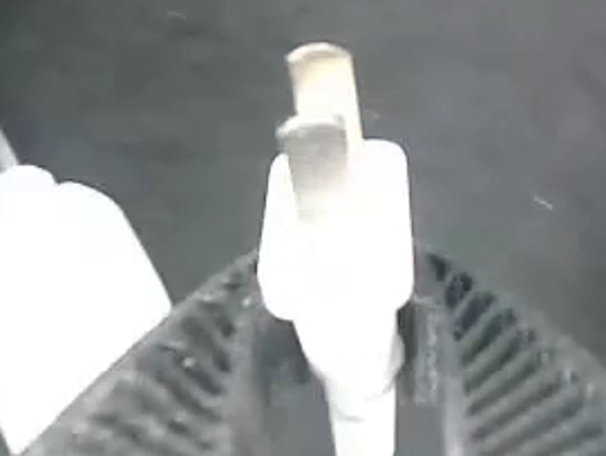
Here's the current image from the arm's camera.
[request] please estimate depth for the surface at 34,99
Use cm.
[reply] Roughly 19.4 cm.
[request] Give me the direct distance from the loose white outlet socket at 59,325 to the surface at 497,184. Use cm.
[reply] Somewhere around 8.1 cm.
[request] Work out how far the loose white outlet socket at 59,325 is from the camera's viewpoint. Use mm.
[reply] The camera is 177 mm from the loose white outlet socket at 59,325.
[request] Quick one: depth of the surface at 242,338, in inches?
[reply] 4.3 in from the camera.
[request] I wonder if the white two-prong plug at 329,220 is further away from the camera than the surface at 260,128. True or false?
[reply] false
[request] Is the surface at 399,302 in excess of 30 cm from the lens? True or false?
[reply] false
